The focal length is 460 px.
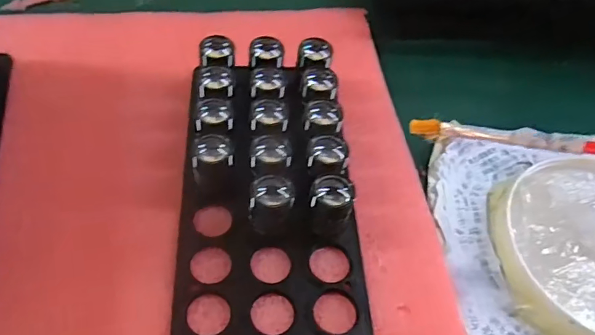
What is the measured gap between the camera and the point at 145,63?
324 mm

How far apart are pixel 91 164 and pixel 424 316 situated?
0.693 ft

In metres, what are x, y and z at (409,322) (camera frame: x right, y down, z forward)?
(0.057, 0.079, 0.237)

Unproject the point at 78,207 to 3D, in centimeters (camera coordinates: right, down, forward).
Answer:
(-12.7, 2.3, 26.0)

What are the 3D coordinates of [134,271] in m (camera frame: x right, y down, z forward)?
(-0.088, 0.056, 0.242)

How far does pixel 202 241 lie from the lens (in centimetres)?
25.2

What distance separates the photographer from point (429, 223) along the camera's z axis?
276mm

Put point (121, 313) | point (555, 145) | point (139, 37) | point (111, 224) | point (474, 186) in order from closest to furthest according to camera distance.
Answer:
point (555, 145) → point (121, 313) → point (111, 224) → point (474, 186) → point (139, 37)

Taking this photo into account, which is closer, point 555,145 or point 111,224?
point 555,145

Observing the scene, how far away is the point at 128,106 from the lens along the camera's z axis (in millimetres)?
305

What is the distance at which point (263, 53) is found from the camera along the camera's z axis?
0.969 feet

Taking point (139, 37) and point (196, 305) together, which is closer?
point (196, 305)

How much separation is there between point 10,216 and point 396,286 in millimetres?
214

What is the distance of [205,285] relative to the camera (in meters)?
0.237

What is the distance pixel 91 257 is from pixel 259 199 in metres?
0.098

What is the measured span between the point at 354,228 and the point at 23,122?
8.41 inches

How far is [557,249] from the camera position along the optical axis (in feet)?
0.883

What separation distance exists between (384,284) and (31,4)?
347 millimetres

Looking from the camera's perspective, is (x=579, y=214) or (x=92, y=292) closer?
(x=92, y=292)

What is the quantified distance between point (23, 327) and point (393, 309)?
184mm

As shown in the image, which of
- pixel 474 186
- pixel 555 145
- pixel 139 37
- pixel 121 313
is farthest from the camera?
pixel 139 37

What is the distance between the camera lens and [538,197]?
0.289 meters

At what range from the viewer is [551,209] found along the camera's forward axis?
11.23 inches
